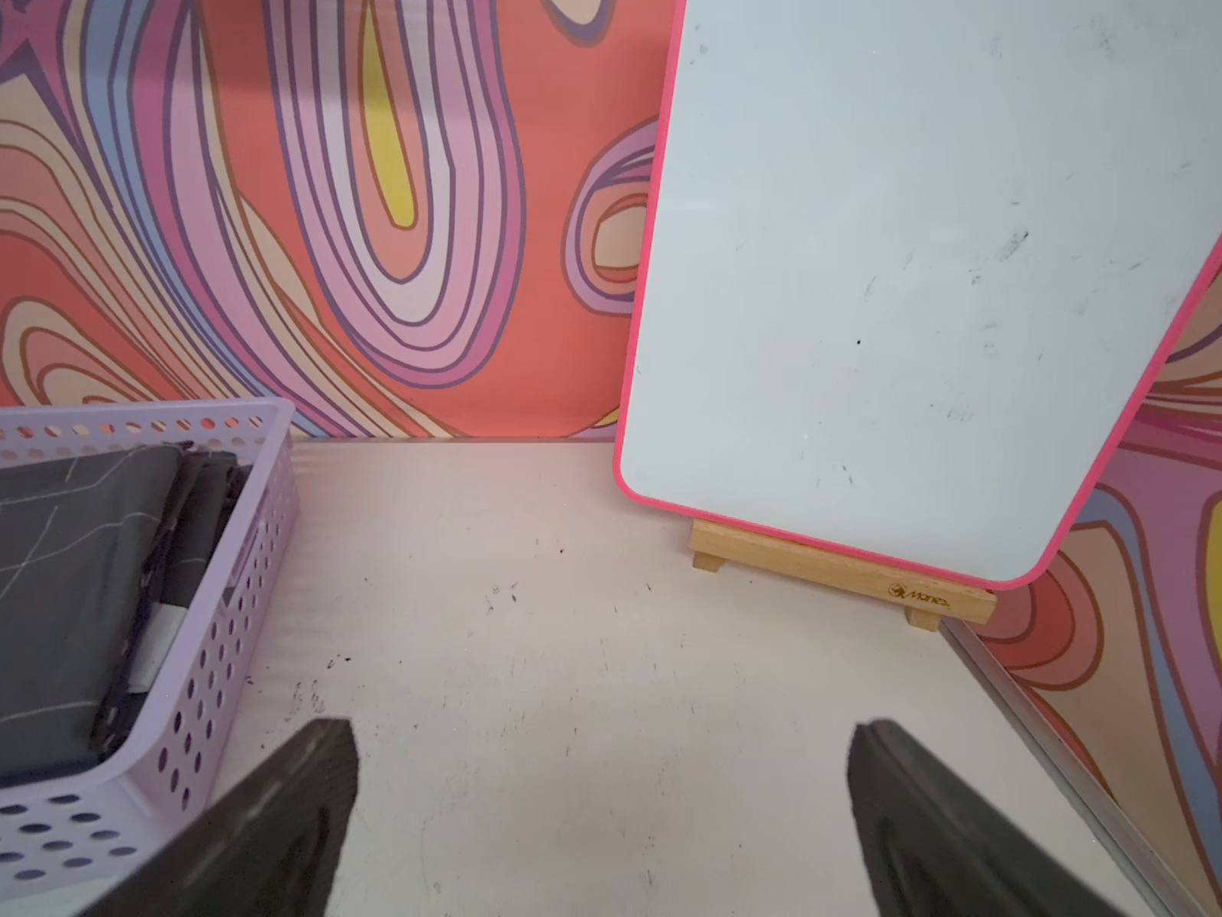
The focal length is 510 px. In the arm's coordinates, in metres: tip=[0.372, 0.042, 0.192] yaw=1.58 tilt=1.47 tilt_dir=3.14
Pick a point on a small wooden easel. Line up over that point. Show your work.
Small wooden easel: pixel (839, 571)
Going straight down, the gripper lands: below the image
Error right in the image ≈ 0.165 m
Error up in the image ≈ 0.202 m
Image right, in the arm's axes = (cos(yaw), sin(yaw)) = (cos(1.58), sin(1.58)) = (-0.009, 1.000)
Image up, in the arm's axes = (-sin(yaw), cos(yaw)) = (-1.000, -0.009)
Move = error right × image right + error up × image up = 0.165 × (-0.009, 1.000) + 0.202 × (-1.000, -0.009) = (-0.203, 0.163) m
Target = tip + move = (0.372, 0.042) + (-0.203, 0.163) = (0.169, 0.205) m
Length of the move = √((-0.203)² + 0.163²) = 0.260 m
Lined up before the move (within 0.02 m)? 0.260 ≥ 0.02, so no
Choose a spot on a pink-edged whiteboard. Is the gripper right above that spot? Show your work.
Pink-edged whiteboard: pixel (935, 277)
Going straight down, the gripper lands: below the image
Error right in the image ≈ 0.169 m
Error up in the image ≈ 0.235 m
Image right, in the arm's axes = (cos(yaw), sin(yaw)) = (cos(1.58), sin(1.58)) = (-0.009, 1.000)
Image up, in the arm's axes = (-sin(yaw), cos(yaw)) = (-1.000, -0.009)
Move = error right × image right + error up × image up = 0.169 × (-0.009, 1.000) + 0.235 × (-1.000, -0.009) = (-0.237, 0.167) m
Target = tip + move = (0.372, 0.042) + (-0.237, 0.167) = (0.135, 0.209) m
Length of the move = √((-0.237)² + 0.167²) = 0.290 m
Lined up (within 0.02 m)? 0.290 ≥ 0.02, so no
